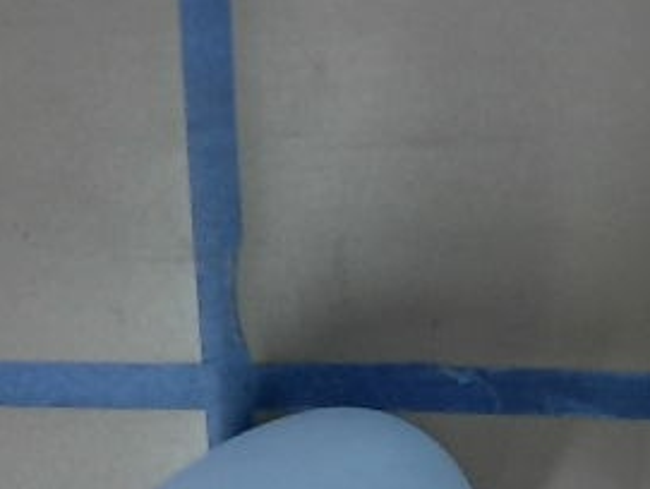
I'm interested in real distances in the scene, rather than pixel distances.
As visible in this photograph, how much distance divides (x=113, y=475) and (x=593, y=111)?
4.91 inches

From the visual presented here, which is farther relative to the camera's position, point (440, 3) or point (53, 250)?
point (53, 250)

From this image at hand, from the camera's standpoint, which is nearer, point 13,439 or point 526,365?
point 526,365

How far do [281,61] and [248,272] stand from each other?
0.137 ft

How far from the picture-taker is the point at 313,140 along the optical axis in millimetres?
219

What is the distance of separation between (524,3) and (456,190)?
3.7 cm

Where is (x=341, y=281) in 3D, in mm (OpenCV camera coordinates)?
(3, 7, 222)

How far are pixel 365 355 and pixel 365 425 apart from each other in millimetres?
21

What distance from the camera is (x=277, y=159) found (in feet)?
0.724

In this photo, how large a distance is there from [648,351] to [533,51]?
6.2 cm

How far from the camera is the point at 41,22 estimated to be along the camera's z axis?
0.226 meters

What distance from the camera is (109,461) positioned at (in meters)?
0.239

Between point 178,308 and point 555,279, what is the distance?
76mm

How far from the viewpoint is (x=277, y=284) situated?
22.5cm

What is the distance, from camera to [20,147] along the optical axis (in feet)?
0.759

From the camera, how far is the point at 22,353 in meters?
0.239

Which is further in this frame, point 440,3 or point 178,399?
point 178,399

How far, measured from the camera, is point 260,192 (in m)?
0.223

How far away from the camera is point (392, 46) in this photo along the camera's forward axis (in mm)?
213

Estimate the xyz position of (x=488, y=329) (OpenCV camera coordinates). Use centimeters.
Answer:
(3.2, 1.7, 21.7)

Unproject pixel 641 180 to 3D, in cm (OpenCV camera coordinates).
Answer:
(6.0, -1.2, 20.6)
